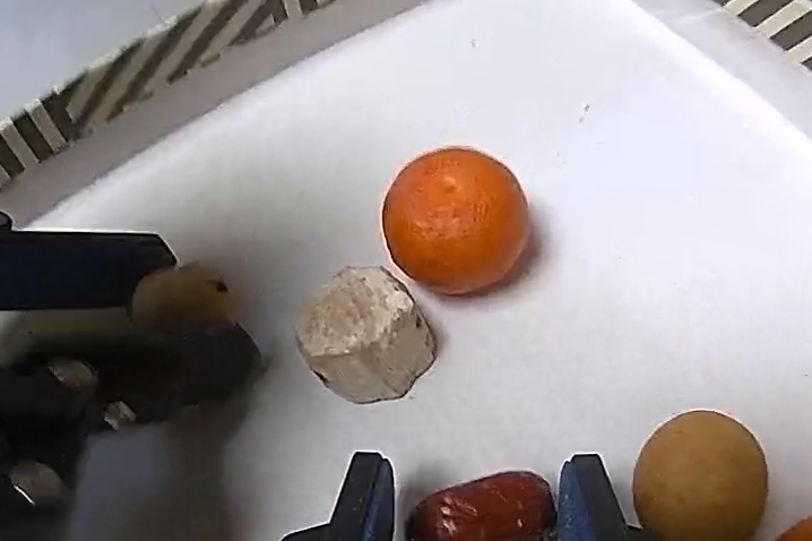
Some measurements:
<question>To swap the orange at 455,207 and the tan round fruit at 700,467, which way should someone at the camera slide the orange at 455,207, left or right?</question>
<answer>right</answer>
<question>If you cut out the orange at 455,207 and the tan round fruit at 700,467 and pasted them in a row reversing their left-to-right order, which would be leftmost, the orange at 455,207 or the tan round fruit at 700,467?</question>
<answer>the tan round fruit</answer>
